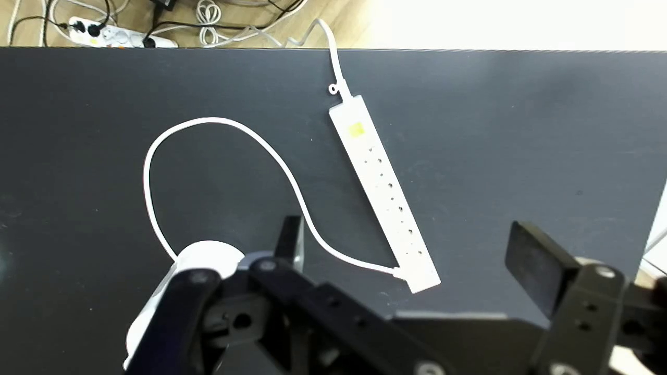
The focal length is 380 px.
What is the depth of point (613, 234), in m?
0.628
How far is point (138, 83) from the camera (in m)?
0.548
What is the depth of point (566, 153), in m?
0.584
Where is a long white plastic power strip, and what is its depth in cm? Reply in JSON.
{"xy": [350, 116], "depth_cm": 53.2}
